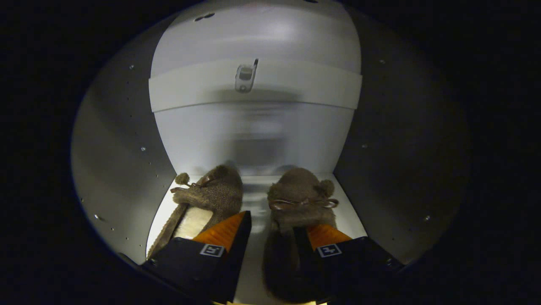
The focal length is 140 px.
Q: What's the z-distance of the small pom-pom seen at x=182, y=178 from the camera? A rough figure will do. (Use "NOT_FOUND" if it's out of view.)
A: 16 centimeters
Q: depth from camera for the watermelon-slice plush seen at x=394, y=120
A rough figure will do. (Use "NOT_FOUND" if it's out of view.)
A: NOT_FOUND
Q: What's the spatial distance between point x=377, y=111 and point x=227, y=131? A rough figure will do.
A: 21 centimeters
